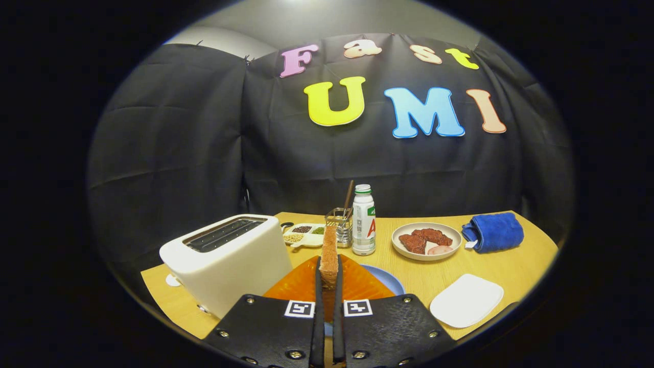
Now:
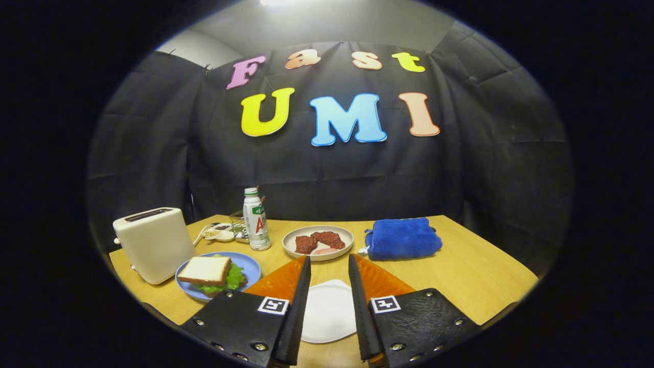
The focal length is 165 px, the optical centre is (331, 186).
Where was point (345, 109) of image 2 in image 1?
[422, 102]
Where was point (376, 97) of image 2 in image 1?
[448, 91]
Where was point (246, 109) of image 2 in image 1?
[312, 97]
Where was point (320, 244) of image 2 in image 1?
[427, 242]
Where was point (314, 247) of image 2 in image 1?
[424, 245]
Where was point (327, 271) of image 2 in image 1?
[449, 269]
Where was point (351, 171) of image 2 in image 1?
[435, 166]
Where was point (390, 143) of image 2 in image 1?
[467, 139]
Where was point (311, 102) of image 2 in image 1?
[386, 92]
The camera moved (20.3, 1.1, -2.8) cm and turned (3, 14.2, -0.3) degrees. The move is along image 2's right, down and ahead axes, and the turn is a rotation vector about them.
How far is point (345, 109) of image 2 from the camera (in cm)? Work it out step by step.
Same point in image 1: (422, 102)
Lens distortion: too large to triangulate
Depth by eye ≈ 72.0 cm
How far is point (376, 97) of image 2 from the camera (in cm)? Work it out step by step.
Same point in image 1: (448, 91)
Lens distortion: too large to triangulate
Depth by eye ≈ 69.8 cm
